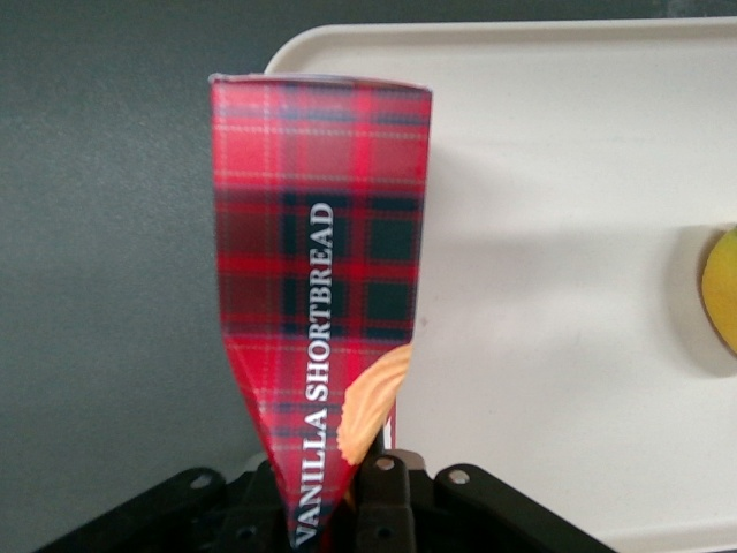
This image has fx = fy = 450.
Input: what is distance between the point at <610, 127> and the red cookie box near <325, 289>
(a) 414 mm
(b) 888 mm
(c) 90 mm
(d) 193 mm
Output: (d) 193 mm
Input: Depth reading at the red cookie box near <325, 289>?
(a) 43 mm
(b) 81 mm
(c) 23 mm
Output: (b) 81 mm
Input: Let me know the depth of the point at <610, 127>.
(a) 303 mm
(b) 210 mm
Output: (b) 210 mm
